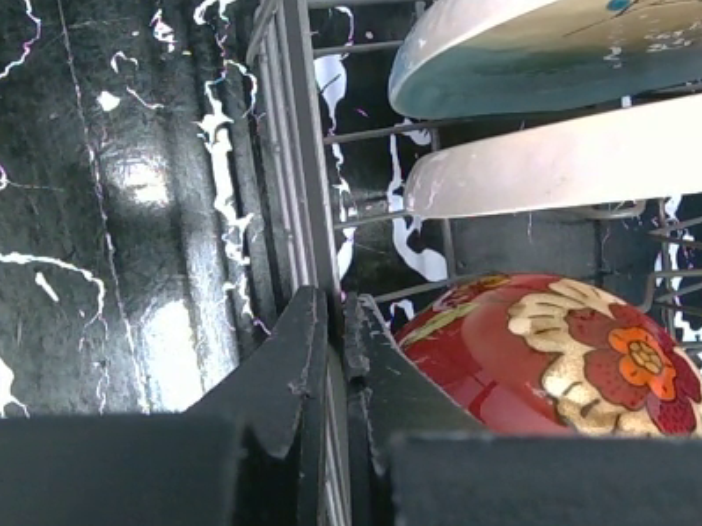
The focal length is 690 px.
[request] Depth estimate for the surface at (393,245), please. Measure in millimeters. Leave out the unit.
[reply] 275
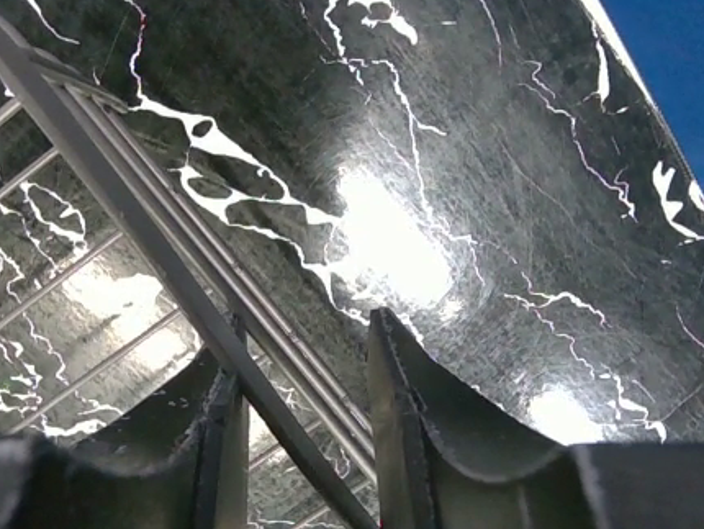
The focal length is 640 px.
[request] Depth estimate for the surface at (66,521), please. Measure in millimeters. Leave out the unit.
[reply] 41
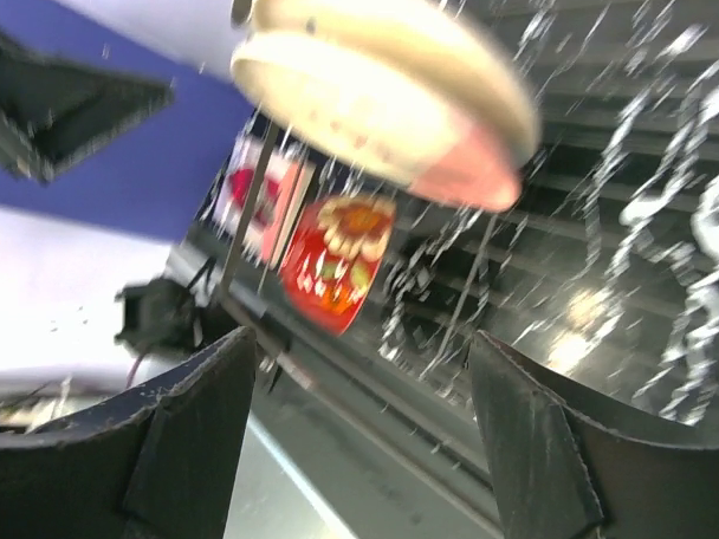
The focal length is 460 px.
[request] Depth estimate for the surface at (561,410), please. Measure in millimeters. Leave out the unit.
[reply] 80
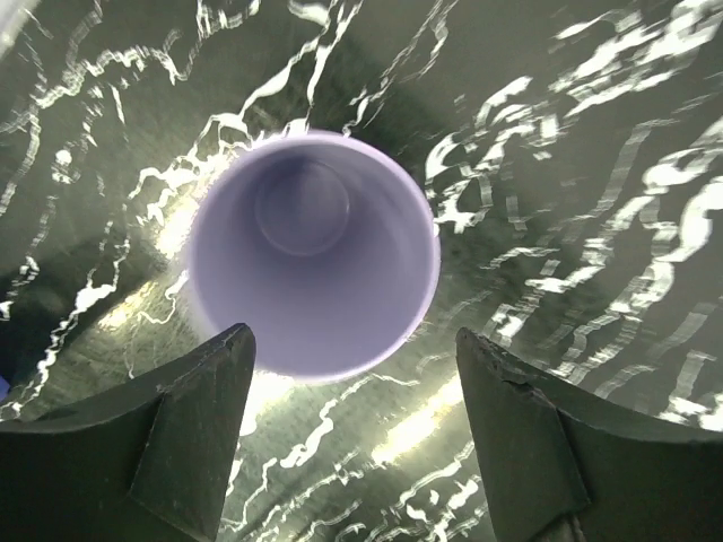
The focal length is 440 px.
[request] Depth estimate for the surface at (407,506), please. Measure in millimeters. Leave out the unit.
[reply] 345
